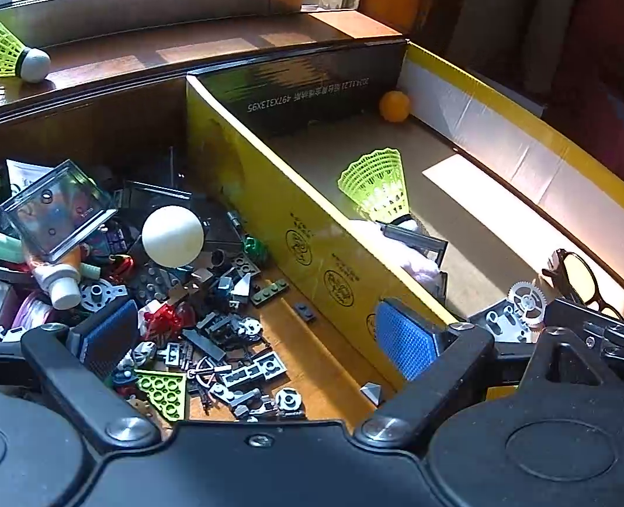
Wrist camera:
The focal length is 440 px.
Which is the far one, pixel (x=23, y=201) or pixel (x=113, y=175)? Reply in plain English.
Pixel (x=113, y=175) is the more distant one.
Which is more close to camera, pixel (x=242, y=67) or pixel (x=216, y=444)? Reply in plain English.
Closer: pixel (x=216, y=444)
How much distance lies between pixel (x=180, y=72) and pixel (x=23, y=201), point to point? Reply in plain English.
That's roughly 178 mm.
Can you tell me whether pixel (x=180, y=72) or pixel (x=525, y=66) is closer to the camera? Reply in plain English.
Pixel (x=180, y=72) is closer to the camera.
please estimate depth for pixel (x=124, y=141)
Reply in plain English.
About 329 mm.
Not the pixel distance, the real one: how far is pixel (x=242, y=67) from pixel (x=113, y=175)? Reply in plain English.
The distance is about 148 mm.
